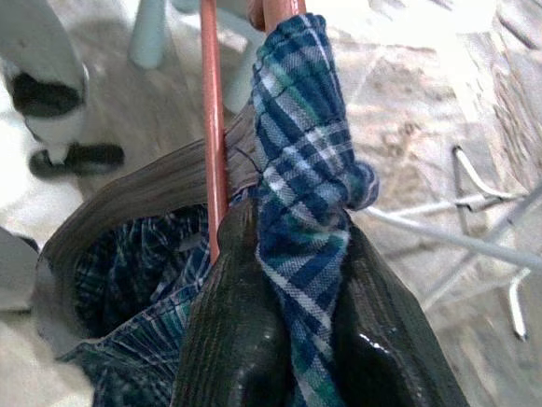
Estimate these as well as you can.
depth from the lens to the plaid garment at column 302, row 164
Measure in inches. The plaid garment at column 302, row 164 sits about 2.5 inches away.
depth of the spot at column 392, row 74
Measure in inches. The spot at column 392, row 74 sits about 47.3 inches away.
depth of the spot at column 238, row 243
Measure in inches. The spot at column 238, row 243 sits about 2.7 inches away.
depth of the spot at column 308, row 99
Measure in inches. The spot at column 308, row 99 sits about 2.6 inches away.
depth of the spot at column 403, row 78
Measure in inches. The spot at column 403, row 78 sits about 47.8 inches away.
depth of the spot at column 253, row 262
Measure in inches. The spot at column 253, row 262 sits about 2.5 inches away.
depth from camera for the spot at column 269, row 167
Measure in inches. 2.6 inches, roughly.
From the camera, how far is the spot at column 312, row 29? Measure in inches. Approximately 2.8 inches.
